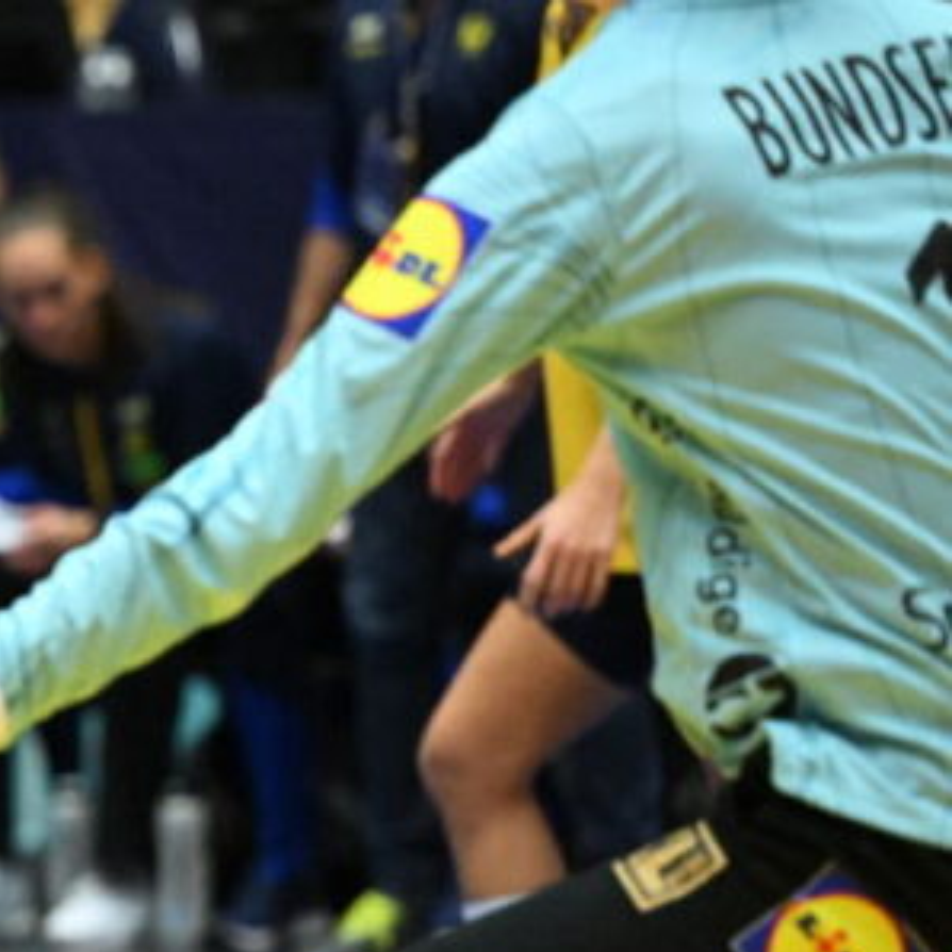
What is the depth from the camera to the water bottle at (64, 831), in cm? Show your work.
Opposite edges: (68, 774), (56, 903)
Actual span across the view ~ 33.5 cm
Span in pixels = sqrt((68 - 56)**2 + (903 - 774)**2) = 130 px
Focal length ~ 6650 px
Distance from the camera = focal length * actual span / span in pixels = 6650 * 33.5 / 130 = 1713.7 cm
